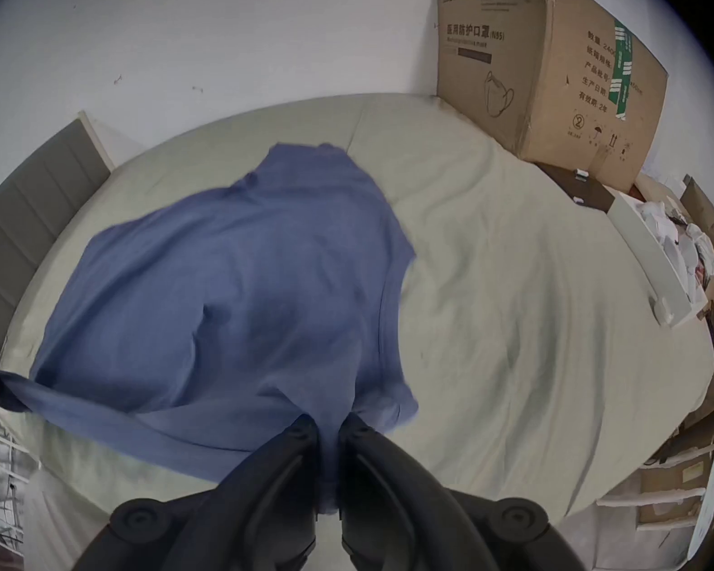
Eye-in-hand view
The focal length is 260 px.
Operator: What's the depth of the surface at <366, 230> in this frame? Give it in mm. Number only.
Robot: 298
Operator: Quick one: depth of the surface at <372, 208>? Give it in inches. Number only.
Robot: 13
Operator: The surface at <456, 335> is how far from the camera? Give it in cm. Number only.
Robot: 23
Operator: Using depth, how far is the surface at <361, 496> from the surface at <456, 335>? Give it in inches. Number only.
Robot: 7
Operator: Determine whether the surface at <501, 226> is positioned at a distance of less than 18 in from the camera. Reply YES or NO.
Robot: YES
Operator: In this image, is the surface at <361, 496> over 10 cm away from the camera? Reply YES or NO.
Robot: NO
